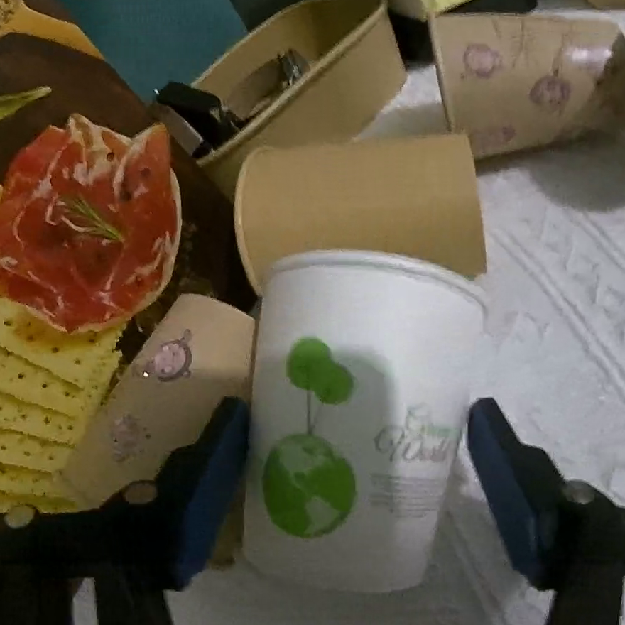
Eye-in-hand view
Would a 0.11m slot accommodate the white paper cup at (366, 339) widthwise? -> yes
